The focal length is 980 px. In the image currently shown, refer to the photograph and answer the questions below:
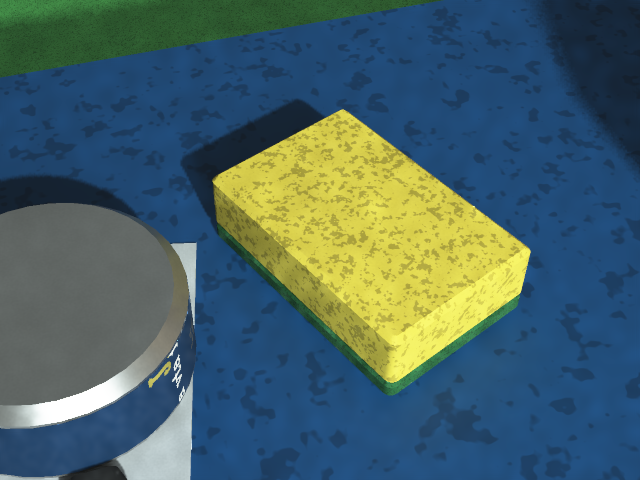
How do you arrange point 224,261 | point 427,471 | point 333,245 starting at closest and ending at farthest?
1. point 427,471
2. point 333,245
3. point 224,261

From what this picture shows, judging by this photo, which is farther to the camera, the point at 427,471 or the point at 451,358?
the point at 451,358

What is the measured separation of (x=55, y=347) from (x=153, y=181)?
0.11 m

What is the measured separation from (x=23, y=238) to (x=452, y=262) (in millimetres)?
133

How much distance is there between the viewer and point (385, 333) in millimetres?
289

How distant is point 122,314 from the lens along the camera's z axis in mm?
283

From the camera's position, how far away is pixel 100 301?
286mm

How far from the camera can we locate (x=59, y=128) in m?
0.39

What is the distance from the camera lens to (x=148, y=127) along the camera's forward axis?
395 millimetres

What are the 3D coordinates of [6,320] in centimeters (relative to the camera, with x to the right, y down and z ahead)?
(-9.0, 2.3, 28.1)

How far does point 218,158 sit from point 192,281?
0.211 feet

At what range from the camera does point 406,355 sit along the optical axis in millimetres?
295

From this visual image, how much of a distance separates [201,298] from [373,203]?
0.219 ft

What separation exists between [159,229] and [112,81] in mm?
92

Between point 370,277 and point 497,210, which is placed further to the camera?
point 497,210

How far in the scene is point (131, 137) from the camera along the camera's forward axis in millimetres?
391

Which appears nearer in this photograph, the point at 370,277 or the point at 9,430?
the point at 9,430

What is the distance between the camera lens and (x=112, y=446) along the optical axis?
0.28 metres

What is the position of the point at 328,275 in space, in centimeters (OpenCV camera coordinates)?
(0.3, 1.1, 30.3)

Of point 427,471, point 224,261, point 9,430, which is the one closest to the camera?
point 9,430

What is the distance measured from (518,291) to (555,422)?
46 millimetres

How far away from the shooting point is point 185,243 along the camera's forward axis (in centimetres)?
35.0

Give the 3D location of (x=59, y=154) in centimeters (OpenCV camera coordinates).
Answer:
(-10.2, -3.3, 38.3)
